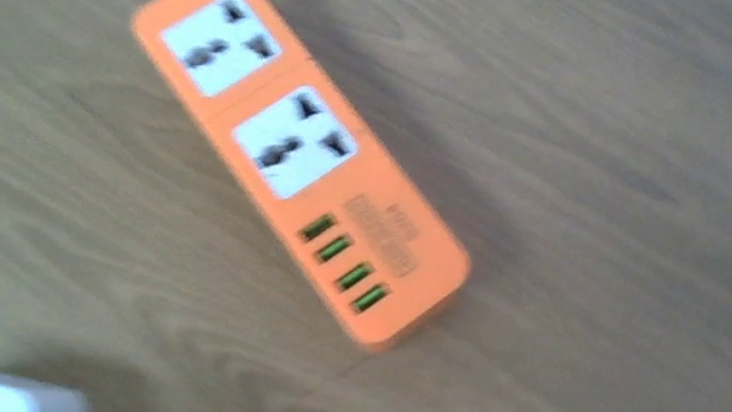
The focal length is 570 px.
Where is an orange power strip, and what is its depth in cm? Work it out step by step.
Pixel: (378, 255)
Edges: (247, 190), (352, 109)
Size in pixels = √((352 - 247)² + (190 - 109)²) = 133 px
True size ≈ 4.9 cm
Distance = focal length · true size / size in pixels = 570 · 4.9 / 133 = 21.0 cm
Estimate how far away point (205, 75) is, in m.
0.210
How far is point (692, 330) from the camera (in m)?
0.229
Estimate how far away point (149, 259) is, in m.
0.227
